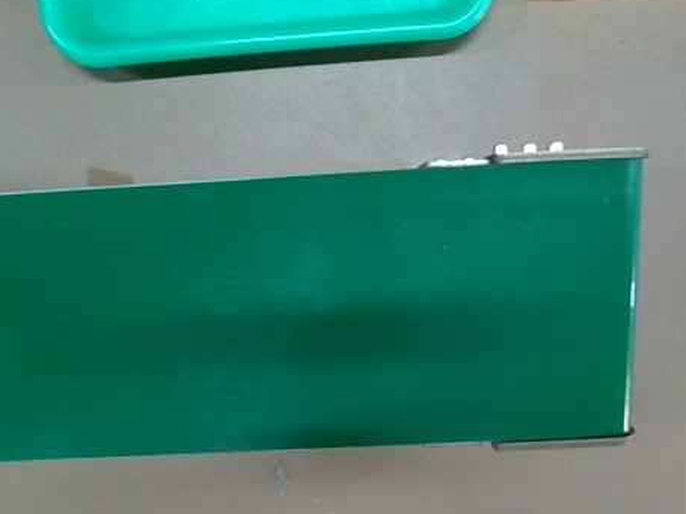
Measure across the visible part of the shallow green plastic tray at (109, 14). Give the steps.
True size ≈ 24.4 cm
Edges: (42, 16), (480, 16)
Size in pixels = 480 − 42 = 438 px
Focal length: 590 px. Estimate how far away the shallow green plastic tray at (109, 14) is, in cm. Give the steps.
Depth = focal length × true size ÷ size in pixels = 590 × 24.4 ÷ 438 = 32.9 cm
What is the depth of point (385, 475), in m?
0.408
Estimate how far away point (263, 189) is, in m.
0.298
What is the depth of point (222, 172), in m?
0.365
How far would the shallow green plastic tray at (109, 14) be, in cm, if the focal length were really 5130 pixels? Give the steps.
Depth = focal length × true size ÷ size in pixels = 5130 × 24.4 ÷ 438 = 285.8 cm
